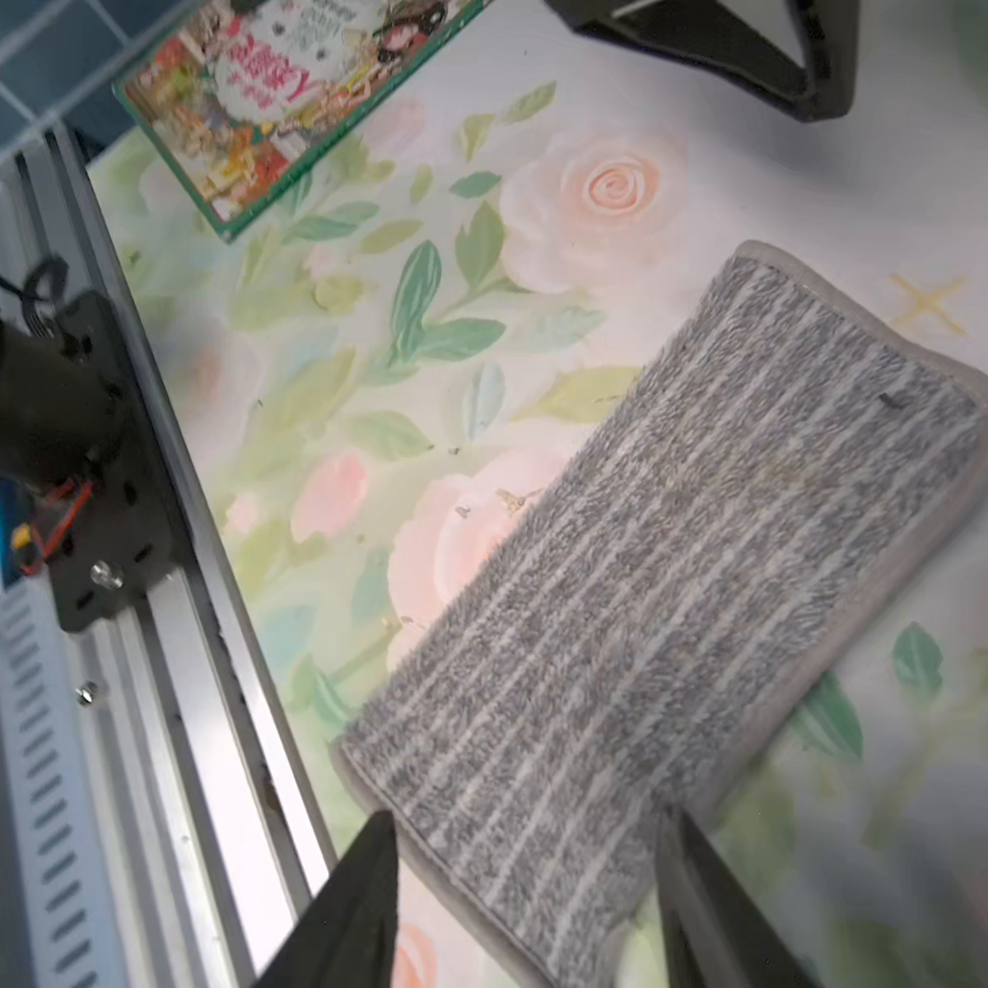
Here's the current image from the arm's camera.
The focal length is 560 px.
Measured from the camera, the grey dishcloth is 0.199 metres away.
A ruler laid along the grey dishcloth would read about 0.246 metres.
